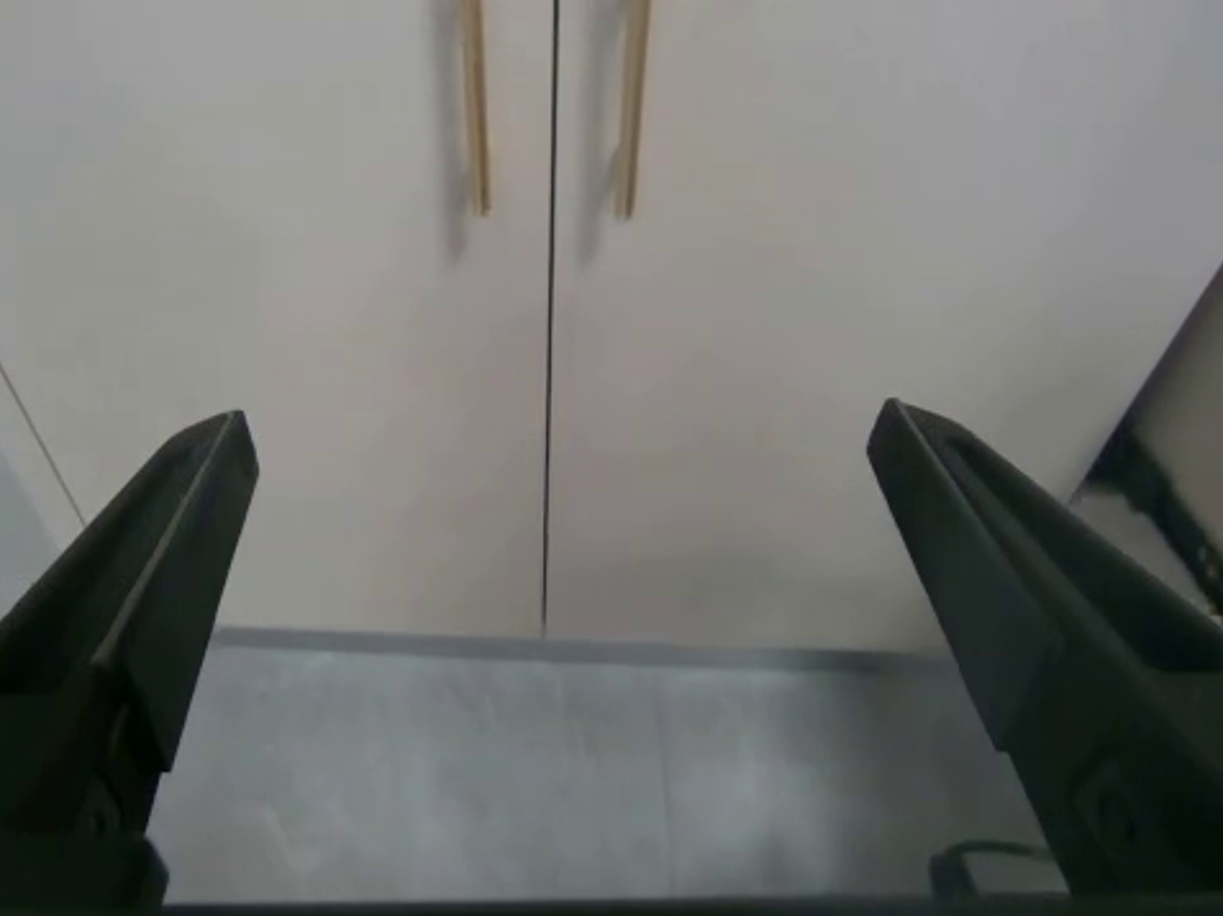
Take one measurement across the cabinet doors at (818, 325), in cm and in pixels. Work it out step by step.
Physical span: about 38.6 cm
Edge pixels: (557, 325), (1180, 325)
Span in the image = 1180 - 557 = 623 px
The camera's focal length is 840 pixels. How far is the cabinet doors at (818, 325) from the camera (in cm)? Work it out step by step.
Depth = focal length * physical span / span in the image = 840 * 38.6 / 623 = 52.0 cm
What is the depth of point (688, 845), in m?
0.732
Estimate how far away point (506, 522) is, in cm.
64.8
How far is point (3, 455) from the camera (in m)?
0.617
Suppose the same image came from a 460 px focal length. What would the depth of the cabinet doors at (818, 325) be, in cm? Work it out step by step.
Depth = focal length * physical span / span in the image = 460 * 38.6 / 623 = 28.5 cm
